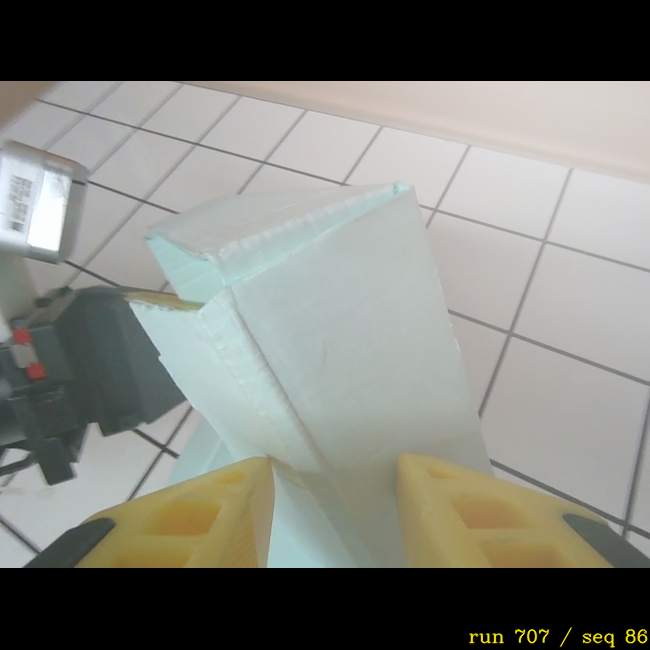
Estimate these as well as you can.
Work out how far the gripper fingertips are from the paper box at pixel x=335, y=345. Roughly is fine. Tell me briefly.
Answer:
Straight-line range from the fingertips to the paper box at pixel x=335, y=345: 3cm.
